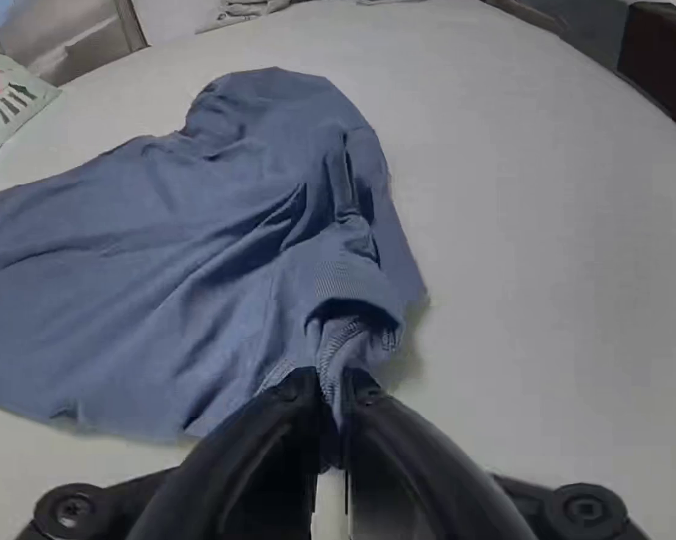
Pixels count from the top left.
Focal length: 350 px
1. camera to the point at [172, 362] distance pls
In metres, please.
0.154 m
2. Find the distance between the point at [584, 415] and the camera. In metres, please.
0.127 m
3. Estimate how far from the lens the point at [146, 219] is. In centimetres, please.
24.4 cm
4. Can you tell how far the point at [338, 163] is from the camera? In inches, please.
8.5 in
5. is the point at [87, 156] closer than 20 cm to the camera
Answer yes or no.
no
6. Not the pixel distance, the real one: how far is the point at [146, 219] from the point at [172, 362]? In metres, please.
0.141 m
